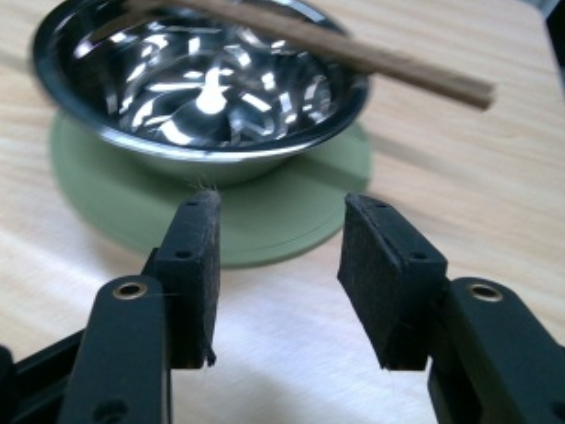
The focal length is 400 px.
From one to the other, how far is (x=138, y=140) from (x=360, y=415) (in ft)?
0.38

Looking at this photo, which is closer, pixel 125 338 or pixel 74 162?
pixel 125 338

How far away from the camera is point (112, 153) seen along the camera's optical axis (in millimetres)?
180

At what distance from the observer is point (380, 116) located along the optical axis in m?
0.24

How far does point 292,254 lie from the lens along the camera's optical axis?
16.7 cm

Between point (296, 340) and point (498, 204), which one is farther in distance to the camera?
point (498, 204)

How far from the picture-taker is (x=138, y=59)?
19.0 cm

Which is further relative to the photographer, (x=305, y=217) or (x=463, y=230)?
(x=463, y=230)

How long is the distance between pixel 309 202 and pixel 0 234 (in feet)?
0.42

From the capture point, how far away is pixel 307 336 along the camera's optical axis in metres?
0.15

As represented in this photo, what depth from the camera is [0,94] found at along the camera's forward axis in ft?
0.65

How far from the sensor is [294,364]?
142 mm

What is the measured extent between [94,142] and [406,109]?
0.18 metres

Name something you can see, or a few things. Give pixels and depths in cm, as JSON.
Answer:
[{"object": "steel bowl", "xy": [200, 79], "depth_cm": 19.9}]

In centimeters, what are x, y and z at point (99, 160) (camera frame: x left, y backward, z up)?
(8.4, -17.6, 2.4)

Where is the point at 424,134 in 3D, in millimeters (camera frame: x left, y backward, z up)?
(-83, -241, 45)

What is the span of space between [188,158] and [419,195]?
13.0 centimetres

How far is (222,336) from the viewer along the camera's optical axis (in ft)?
0.47
